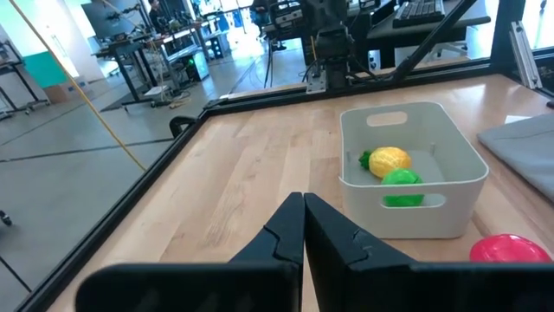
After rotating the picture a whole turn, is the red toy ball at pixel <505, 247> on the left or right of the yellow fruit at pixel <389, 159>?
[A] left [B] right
B
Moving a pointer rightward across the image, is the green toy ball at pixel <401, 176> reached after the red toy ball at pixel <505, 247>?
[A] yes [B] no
B
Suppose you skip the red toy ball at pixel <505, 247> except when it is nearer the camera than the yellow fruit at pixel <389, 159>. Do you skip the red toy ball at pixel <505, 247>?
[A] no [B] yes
A
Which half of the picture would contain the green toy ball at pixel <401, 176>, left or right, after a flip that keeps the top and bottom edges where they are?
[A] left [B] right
A
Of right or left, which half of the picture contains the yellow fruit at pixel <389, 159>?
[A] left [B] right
B
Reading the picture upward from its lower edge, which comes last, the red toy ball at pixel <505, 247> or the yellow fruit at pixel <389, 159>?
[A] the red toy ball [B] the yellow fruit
B
